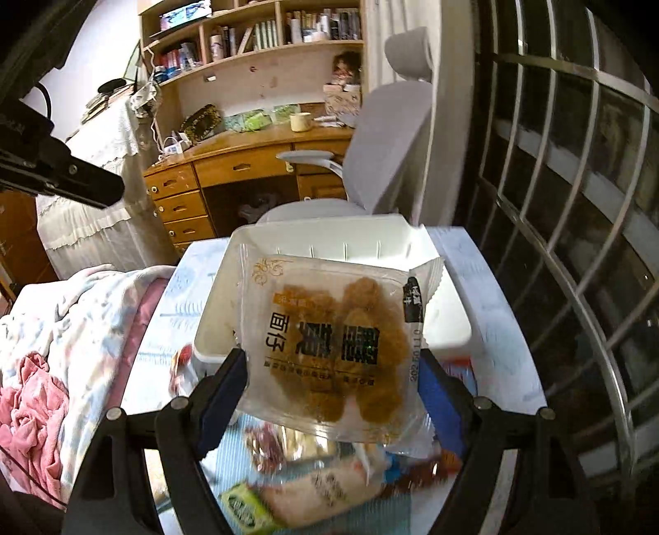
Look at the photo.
Report the point-to-point distance between pixel x=389, y=93 and pixel x=333, y=98. In cm, please. Round it. 65cm
Of pixel x=190, y=222 and pixel x=389, y=93, which lies nearer to the camera? pixel x=389, y=93
Distance of pixel x=408, y=362 relative to pixel x=526, y=379 in cm? Round it. 33cm
